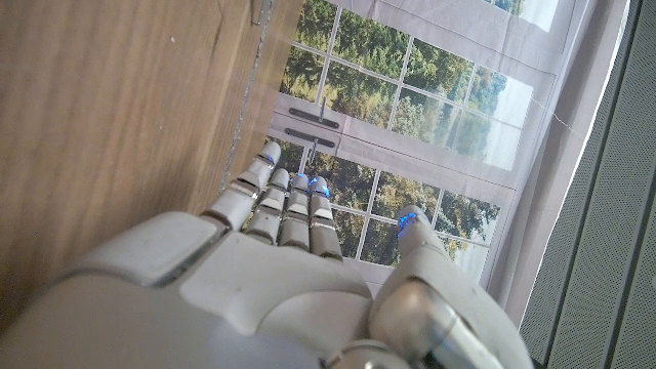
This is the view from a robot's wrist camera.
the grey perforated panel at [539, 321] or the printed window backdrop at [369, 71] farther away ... the grey perforated panel
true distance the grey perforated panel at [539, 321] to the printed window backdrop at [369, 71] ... 1.482 m
